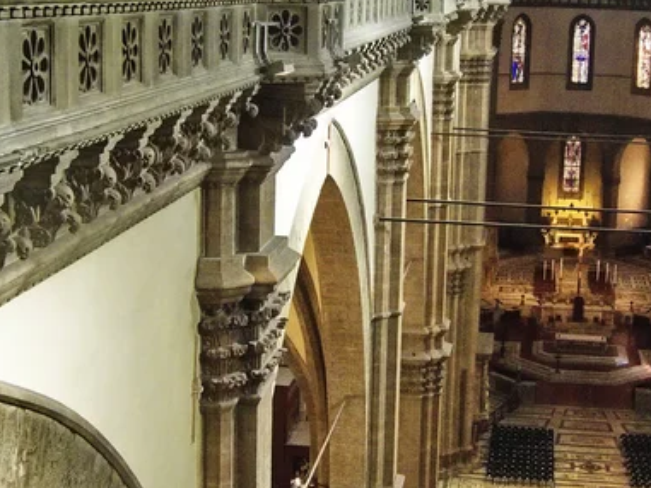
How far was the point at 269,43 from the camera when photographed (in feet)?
26.0

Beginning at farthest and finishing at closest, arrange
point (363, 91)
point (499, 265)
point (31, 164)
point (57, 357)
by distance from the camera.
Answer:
point (499, 265)
point (363, 91)
point (57, 357)
point (31, 164)

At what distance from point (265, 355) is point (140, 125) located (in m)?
3.17

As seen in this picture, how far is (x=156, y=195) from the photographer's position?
6350mm

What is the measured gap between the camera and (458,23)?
2064 centimetres

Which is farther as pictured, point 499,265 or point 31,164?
point 499,265

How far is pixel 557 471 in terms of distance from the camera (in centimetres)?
2673

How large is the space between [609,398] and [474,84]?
10329 mm

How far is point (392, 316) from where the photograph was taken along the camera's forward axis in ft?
50.7

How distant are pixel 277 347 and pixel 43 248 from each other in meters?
3.95

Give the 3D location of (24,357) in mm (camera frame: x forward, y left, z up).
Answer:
(5153, 1201, -454)

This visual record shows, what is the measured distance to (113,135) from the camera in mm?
4981

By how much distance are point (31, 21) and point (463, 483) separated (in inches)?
896

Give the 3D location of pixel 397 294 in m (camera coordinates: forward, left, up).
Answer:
(15.47, -0.87, -0.61)

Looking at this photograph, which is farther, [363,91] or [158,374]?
[363,91]

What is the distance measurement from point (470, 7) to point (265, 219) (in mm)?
13157

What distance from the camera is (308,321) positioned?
15405 millimetres

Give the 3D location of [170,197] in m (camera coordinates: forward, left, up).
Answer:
(6.71, 0.81, 0.25)

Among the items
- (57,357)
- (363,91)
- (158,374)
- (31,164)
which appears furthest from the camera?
(363,91)

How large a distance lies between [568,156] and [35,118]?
38.8 metres

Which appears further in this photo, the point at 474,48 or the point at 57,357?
the point at 474,48

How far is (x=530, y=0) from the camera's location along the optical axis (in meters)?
39.1

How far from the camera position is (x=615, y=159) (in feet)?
133
